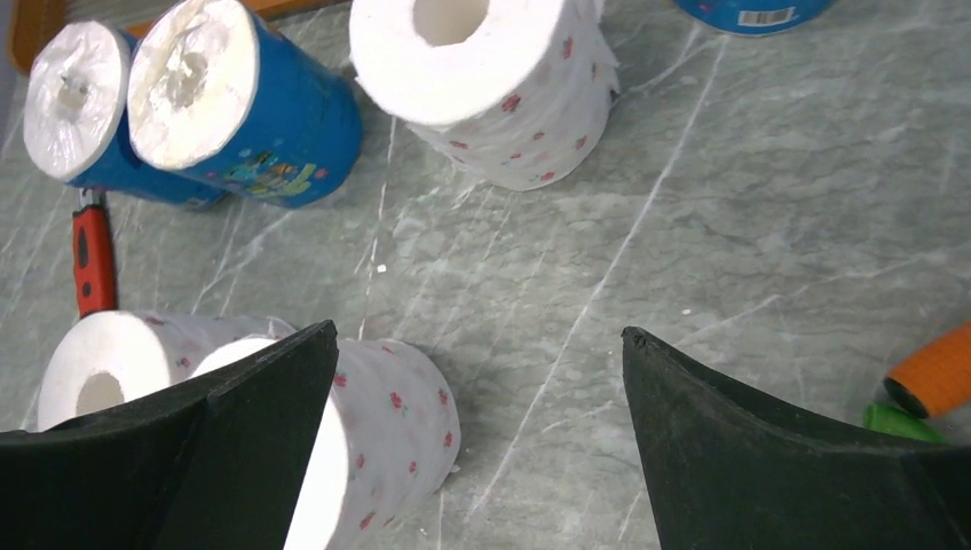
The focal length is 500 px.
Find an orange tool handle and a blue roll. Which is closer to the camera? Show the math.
Orange tool handle: pixel (95, 287), depth ~ 43.9 cm
Blue roll: pixel (244, 114), depth ~ 27.7 cm
Depths: 27.7 < 43.9
Closer: blue roll
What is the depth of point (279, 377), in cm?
11.2
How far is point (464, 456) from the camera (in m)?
0.31
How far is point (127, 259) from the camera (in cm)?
44.8
